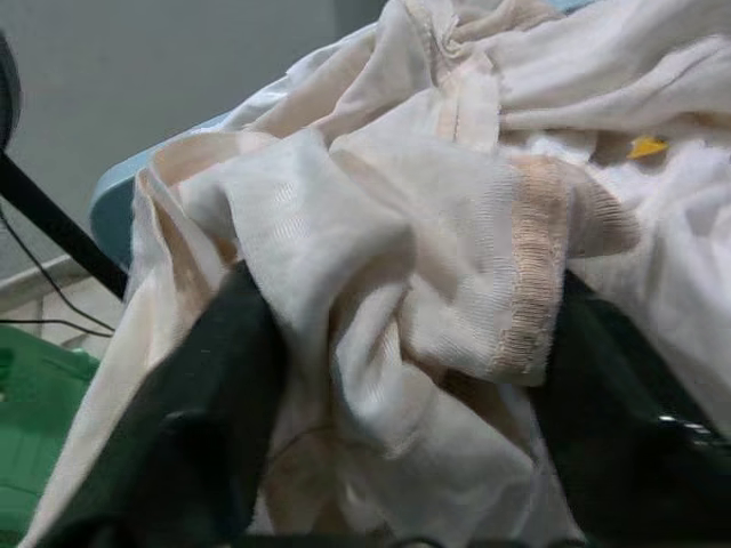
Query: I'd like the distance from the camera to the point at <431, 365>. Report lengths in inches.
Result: 3.0
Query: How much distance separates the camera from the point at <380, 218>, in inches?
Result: 3.0
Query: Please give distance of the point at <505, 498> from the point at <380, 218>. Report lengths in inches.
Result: 2.1
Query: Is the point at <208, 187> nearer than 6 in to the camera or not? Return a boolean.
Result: True
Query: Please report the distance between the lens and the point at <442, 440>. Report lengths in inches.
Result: 3.0
